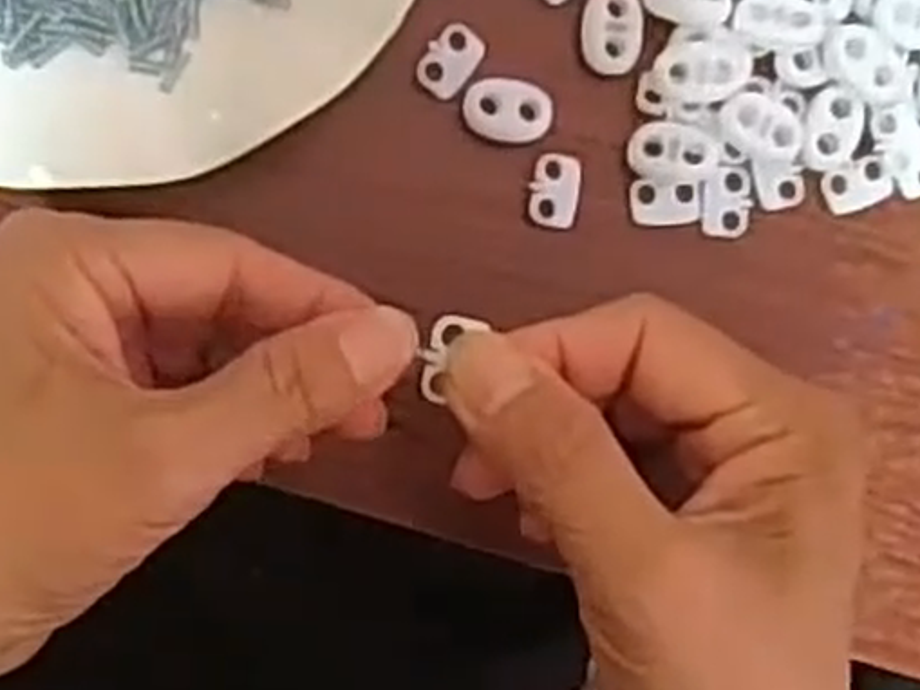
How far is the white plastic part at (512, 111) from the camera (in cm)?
36.2
